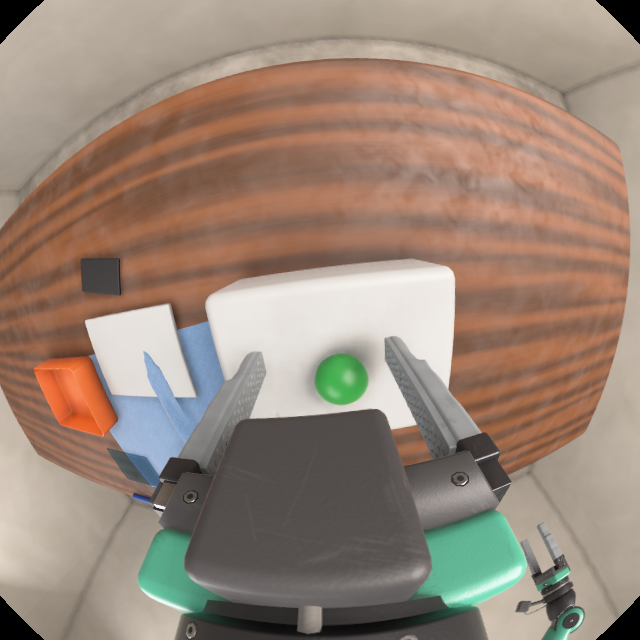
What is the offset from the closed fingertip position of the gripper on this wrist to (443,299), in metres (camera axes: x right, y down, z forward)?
(0.092, -0.040, 0.012)

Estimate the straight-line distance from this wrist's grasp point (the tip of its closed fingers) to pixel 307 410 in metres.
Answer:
0.068

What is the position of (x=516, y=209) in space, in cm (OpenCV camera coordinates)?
(25.0, -14.1, 23.4)

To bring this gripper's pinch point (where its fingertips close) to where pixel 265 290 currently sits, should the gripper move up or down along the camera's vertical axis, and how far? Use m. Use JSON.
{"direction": "up", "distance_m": 0.045}

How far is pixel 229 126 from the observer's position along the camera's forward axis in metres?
0.211

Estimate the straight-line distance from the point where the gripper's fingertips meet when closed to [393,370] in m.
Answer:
0.048

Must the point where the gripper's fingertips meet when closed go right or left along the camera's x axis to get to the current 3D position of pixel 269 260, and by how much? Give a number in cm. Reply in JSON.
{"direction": "left", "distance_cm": 5.6}

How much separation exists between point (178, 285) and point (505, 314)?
1.358 ft

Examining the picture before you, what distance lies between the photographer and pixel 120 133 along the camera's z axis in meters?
0.199

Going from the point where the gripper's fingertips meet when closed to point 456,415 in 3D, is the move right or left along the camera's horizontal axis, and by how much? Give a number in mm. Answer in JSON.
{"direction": "right", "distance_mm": 48}

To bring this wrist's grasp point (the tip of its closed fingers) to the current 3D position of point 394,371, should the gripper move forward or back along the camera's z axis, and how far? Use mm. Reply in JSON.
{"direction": "back", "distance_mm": 26}

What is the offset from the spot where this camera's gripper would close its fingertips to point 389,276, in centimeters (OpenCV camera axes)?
(4.7, -5.5, 1.0)

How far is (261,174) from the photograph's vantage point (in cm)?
23.1

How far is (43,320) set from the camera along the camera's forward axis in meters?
0.278

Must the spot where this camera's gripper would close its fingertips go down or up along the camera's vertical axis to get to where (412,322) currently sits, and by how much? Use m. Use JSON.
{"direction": "up", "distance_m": 0.022}

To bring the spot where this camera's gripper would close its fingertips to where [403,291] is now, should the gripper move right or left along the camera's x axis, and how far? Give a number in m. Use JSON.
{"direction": "right", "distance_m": 0.058}

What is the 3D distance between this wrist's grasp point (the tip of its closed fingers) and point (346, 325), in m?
0.032

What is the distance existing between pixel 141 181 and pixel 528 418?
0.709m

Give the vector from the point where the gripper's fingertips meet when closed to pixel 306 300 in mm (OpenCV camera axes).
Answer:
(-12, -38, 12)

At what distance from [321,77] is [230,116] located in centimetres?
11.2
